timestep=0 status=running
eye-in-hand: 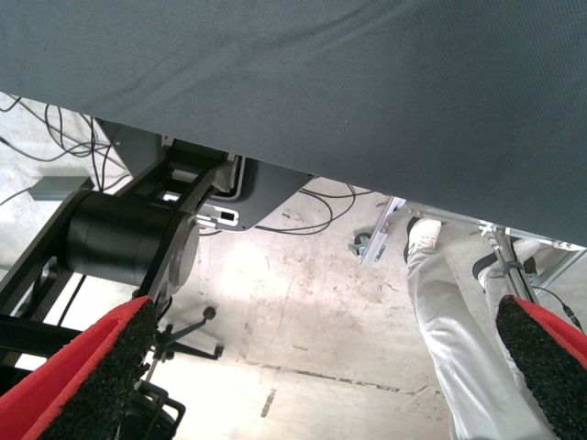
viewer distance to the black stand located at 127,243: 46.5 centimeters.
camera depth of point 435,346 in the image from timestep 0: 96.6 centimeters.
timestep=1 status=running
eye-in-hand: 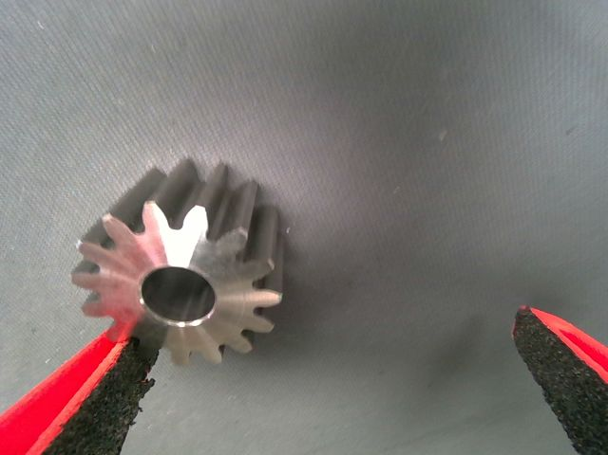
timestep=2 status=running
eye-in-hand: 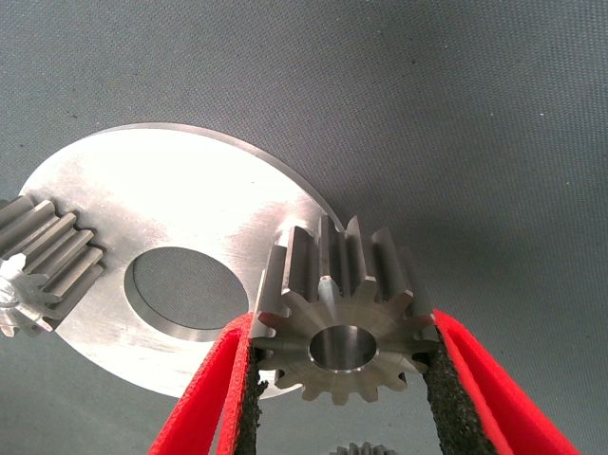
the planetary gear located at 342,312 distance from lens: 7.6 centimeters.
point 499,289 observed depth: 14.2 centimeters.
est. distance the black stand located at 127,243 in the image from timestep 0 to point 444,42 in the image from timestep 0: 43.6 centimeters.
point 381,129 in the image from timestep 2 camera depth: 11.3 centimeters.
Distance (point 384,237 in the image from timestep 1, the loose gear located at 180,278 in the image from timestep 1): 5.3 centimeters.
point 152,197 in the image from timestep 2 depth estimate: 12.6 centimeters.
